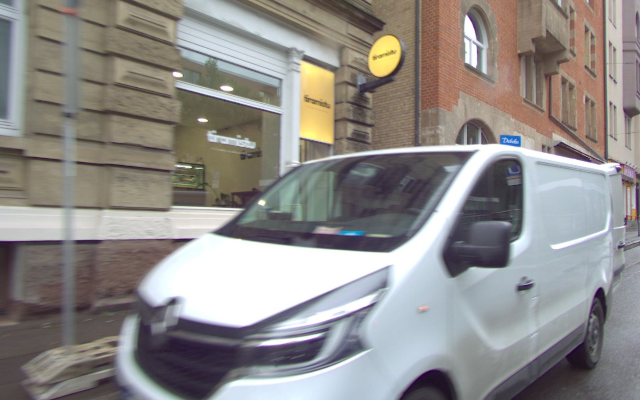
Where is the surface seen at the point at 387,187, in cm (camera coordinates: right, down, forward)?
(63, -11, 414)

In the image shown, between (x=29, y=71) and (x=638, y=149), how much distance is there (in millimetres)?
36627

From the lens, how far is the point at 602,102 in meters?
23.9

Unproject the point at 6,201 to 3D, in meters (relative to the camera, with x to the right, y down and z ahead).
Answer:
(-3.36, 0.02, 4.66)

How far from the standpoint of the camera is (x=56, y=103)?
5028 mm

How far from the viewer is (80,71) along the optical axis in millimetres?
3078

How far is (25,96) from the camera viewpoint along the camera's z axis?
490 centimetres

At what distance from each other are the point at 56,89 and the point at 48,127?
44cm

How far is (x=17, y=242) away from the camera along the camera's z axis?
4.76m

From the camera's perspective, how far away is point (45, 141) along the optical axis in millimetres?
4906

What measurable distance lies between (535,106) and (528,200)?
15.4 meters

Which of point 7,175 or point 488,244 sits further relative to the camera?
point 7,175

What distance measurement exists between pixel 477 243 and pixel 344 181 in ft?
4.67

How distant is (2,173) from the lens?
4645mm

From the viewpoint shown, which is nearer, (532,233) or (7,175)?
(532,233)

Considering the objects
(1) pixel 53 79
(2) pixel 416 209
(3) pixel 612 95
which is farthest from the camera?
(3) pixel 612 95

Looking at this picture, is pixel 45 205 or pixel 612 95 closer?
pixel 45 205

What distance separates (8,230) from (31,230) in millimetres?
212

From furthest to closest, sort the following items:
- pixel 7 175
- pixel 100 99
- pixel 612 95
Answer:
1. pixel 612 95
2. pixel 100 99
3. pixel 7 175

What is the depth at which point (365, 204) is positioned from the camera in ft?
14.2

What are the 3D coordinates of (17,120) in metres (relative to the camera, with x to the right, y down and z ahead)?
(-3.48, -0.88, 5.01)

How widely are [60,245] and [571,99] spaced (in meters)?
21.9

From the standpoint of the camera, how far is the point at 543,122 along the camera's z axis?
56.3 ft
